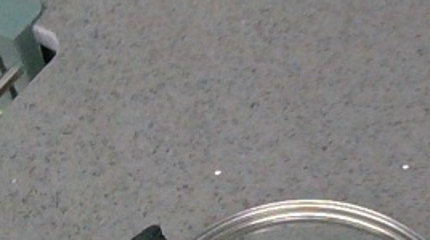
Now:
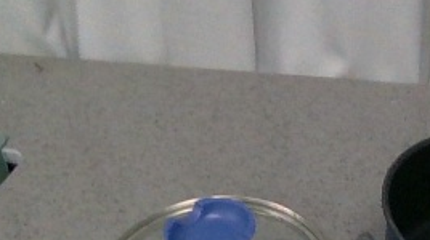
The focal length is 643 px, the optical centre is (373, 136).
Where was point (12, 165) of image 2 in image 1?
[47, 52]
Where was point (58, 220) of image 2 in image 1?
[91, 182]
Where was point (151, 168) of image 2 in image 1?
[241, 113]
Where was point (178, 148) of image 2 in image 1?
[286, 82]
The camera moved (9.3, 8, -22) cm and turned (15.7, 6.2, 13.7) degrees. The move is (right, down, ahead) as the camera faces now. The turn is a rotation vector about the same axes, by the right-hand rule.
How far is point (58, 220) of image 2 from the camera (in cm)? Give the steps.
Same point in image 1: (91, 182)
Lens distortion: small
With the camera's turn undone = (91, 182) rotated by (-15.7, -6.2, -13.7) degrees = (22, 460)
Disparity in y = 460 - 220 = 240 px
Pixels from centre = 460 - 136 = 324 px
Depth = (focal length × move down - pixels from centre × move ahead) / disparity = (643 × 8 - 324 × (-22)) / 240 = (5144 - (-7128)) / 240 = 12272 / 240 = 51.1 cm
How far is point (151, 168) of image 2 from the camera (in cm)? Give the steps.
Same point in image 1: (241, 113)
Lens distortion: small
With the camera's turn undone = (241, 113) rotated by (-15.7, -6.2, -13.7) degrees = (181, 336)
Disparity in y = 336 - 168 = 168 px
Pixels from centre = 336 - 136 = 200 px
Depth = (focal length × move down - pixels from centre × move ahead) / disparity = (643 × 8 - 200 × (-22)) / 168 = (5144 - (-4400)) / 168 = 9544 / 168 = 56.8 cm
